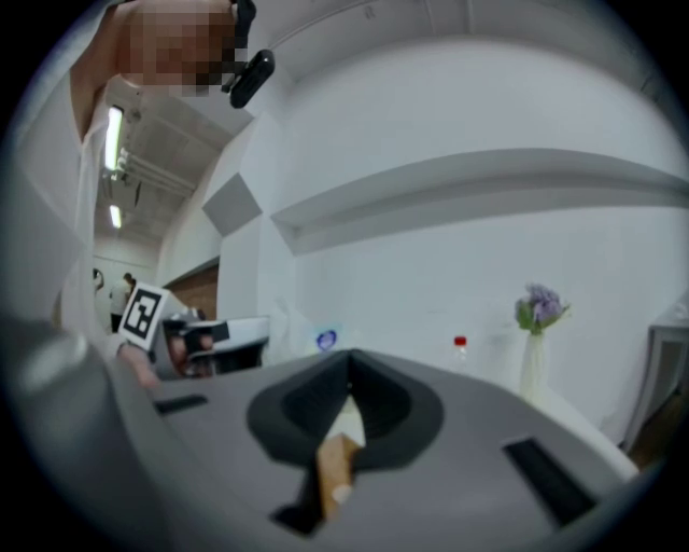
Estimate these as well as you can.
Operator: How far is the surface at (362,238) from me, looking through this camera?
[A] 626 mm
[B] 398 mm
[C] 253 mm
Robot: A
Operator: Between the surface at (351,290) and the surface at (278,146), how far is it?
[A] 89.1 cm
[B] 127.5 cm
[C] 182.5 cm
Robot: A
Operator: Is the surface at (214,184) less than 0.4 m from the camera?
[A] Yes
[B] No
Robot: B
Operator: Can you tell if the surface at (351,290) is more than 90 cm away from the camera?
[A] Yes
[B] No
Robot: B
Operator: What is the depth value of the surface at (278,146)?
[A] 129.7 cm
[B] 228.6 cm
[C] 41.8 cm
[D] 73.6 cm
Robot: D
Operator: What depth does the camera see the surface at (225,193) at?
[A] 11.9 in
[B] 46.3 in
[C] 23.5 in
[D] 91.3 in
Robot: C
